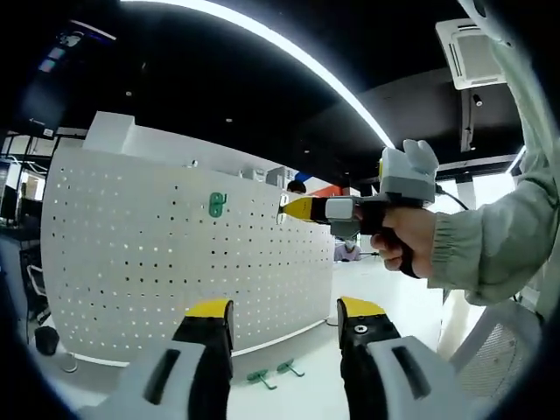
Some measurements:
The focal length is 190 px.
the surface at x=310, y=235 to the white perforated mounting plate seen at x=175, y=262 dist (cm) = 32.9
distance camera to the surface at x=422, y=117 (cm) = 218.5
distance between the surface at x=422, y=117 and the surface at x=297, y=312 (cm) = 349.2
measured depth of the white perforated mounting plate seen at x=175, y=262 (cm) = 25.6
